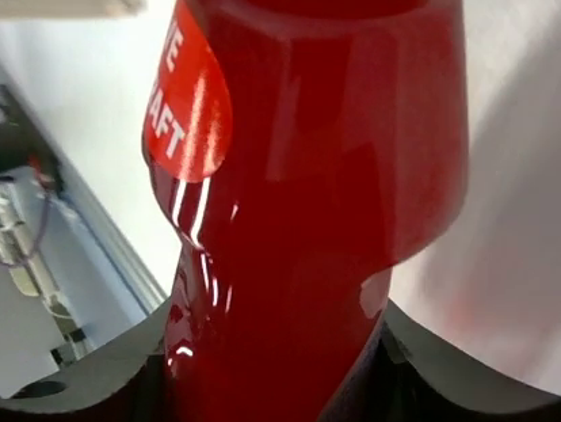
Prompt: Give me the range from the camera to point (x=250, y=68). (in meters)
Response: about 0.065 meters

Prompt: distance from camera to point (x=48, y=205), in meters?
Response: about 0.776 meters

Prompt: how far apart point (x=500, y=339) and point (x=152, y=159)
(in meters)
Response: about 0.143 meters

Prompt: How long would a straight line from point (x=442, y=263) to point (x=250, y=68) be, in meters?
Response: about 0.139 meters

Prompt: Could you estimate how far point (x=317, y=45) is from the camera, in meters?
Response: about 0.064 meters

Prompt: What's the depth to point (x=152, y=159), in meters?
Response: about 0.077 meters

